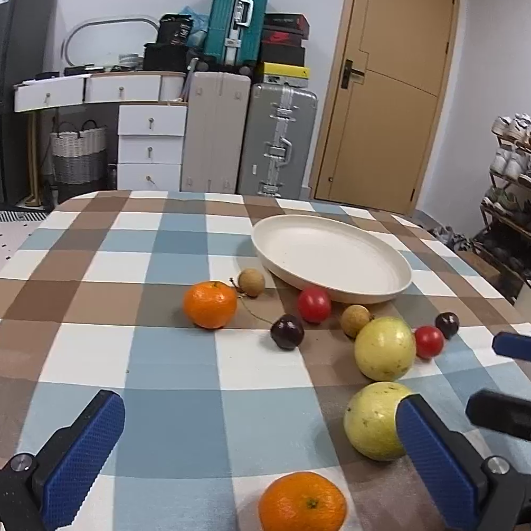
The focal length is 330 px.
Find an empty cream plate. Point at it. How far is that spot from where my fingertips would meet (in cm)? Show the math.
Where the fingertips would meet: pixel (258, 384), depth ~ 13.1 cm
Empty cream plate: pixel (331, 257), depth ~ 46.0 cm
Ahead = object depth - fingertip depth = 46.0 - 13.1 = 32.9 cm
Right of the fingertips ~ 10.6 cm
Down from the fingertips ~ -9.6 cm
Straight-line distance = sqrt(ahead**2 + right**2 + down**2) = sqrt(32.9**2 + 10.6**2 + (-9.6)**2) = 35.9 cm
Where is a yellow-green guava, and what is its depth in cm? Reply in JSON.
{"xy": [376, 420], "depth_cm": 18.3}
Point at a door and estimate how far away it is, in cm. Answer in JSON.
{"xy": [389, 85], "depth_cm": 204.8}
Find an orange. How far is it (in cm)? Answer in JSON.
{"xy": [302, 510], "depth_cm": 13.5}
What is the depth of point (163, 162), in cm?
163.4
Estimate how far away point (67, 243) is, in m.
0.40
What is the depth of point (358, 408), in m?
0.20
